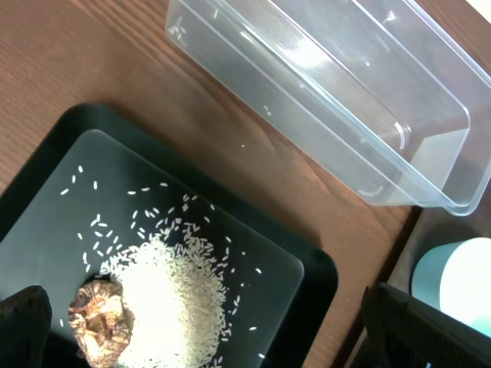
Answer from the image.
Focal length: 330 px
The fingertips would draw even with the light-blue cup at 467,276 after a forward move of 0.200m.
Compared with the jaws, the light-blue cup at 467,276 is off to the right.
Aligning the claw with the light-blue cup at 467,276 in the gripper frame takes 0.276m to the right and 0.168m down.
